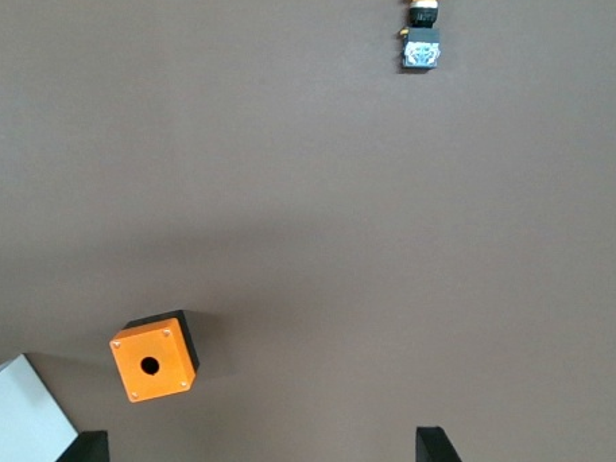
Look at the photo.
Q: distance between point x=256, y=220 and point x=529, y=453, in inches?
It's about 18.1 in.
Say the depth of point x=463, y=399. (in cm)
65.0 cm, roughly.
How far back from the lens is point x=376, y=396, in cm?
64.9 cm.
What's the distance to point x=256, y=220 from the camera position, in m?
Its depth is about 0.608 m.
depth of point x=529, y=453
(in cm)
Roughly 66.4 cm.
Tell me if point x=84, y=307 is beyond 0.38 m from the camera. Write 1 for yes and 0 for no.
1
